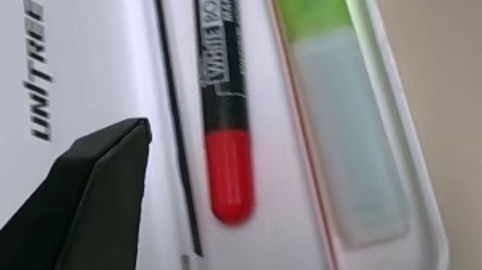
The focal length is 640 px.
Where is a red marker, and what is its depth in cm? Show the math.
Location: (221, 58)
Edges: (200, 75), (242, 72)
Size in pixels = √((242 − 200)² + (75 − 72)²) = 42 px
Actual size ≈ 1.6 cm
Depth = focal length × actual size / size in pixels = 640 × 1.6 / 42 = 24.4 cm
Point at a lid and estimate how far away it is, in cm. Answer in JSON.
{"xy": [32, 37], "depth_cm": 21.8}
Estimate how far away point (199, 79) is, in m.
0.243
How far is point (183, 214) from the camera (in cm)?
22.8
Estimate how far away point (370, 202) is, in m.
0.222
